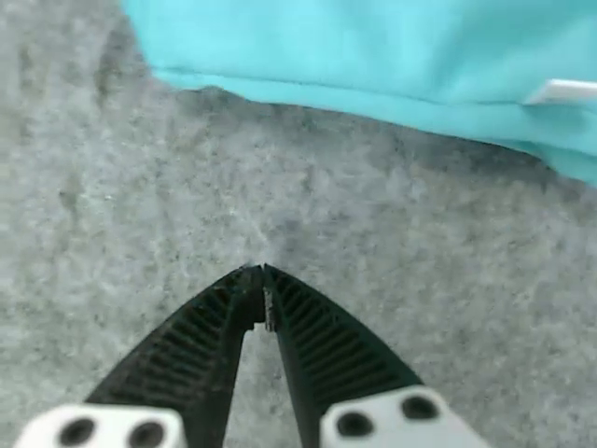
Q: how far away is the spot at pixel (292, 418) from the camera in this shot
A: 146 millimeters
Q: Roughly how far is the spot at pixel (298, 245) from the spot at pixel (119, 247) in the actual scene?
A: 55 millimeters
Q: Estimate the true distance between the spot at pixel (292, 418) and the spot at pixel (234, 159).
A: 90 millimeters
